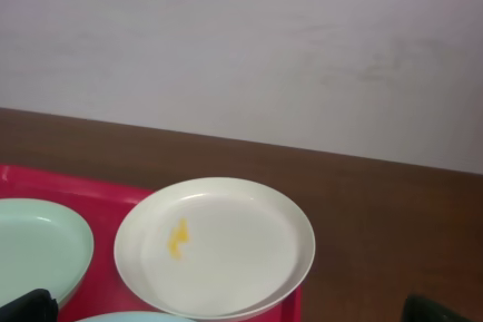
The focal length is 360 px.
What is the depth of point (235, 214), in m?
0.396
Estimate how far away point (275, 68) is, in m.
0.573
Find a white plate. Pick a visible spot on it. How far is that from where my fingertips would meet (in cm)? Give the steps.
Where the fingertips would meet: at (225, 309), depth ≈ 9.5 cm
White plate: at (214, 246), depth ≈ 35.7 cm
Forward = object depth − fingertip depth = 35.7 − 9.5 = 26.2 cm
Right of the fingertips ≈ -1.1 cm
Down from the fingertips ≈ 3.4 cm
Distance = √(forward² + right² + down²) = √(26.2² + (-1.1)² + 3.4²) = 26.4 cm
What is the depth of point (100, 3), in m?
0.568
